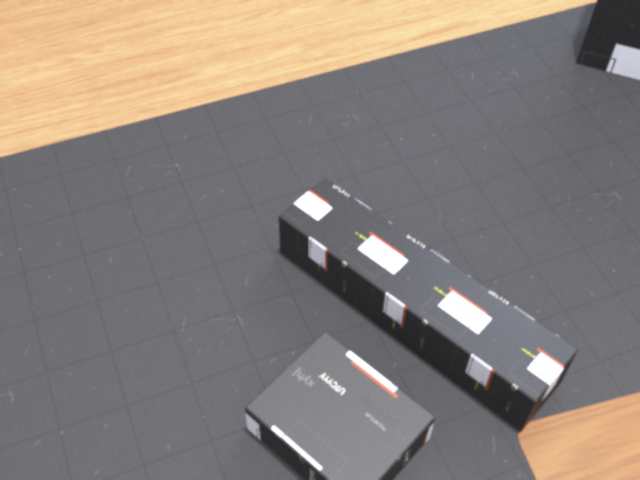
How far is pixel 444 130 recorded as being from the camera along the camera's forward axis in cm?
65.2

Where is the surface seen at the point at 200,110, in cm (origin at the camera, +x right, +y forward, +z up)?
(-9.8, 66.3, 10.6)

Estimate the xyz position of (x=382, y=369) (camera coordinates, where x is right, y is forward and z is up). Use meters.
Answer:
(0.040, 0.518, -0.083)

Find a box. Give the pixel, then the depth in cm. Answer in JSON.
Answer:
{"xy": [338, 417], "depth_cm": 46.4}

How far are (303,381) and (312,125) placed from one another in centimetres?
24.9

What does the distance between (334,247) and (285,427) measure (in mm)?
124

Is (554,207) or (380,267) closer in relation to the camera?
(380,267)

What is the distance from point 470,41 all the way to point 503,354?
347 mm

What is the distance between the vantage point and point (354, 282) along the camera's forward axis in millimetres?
523

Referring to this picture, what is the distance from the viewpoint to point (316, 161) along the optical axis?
62.9 centimetres

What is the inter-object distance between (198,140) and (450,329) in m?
0.27

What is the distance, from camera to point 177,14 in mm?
1868

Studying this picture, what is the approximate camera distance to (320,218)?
1.768 ft

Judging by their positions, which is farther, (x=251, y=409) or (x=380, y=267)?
(x=380, y=267)

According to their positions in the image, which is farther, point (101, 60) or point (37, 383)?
point (101, 60)

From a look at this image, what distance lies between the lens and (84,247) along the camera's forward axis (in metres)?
0.57

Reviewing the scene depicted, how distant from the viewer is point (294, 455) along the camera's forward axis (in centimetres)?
45.8

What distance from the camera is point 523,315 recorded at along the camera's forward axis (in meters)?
0.49
